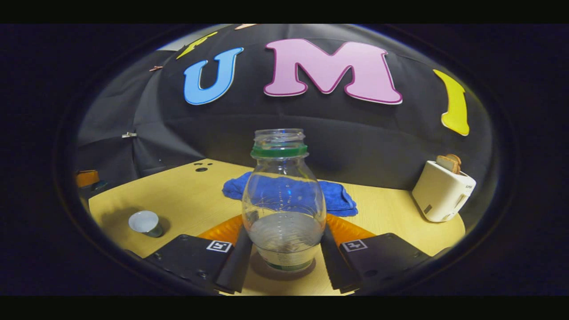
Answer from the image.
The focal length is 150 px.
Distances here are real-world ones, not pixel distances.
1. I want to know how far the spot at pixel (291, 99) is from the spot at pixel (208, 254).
0.414 m.
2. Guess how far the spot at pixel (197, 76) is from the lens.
0.396 m.
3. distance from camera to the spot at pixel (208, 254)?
0.065 m.
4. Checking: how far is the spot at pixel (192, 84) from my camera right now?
0.416 m.
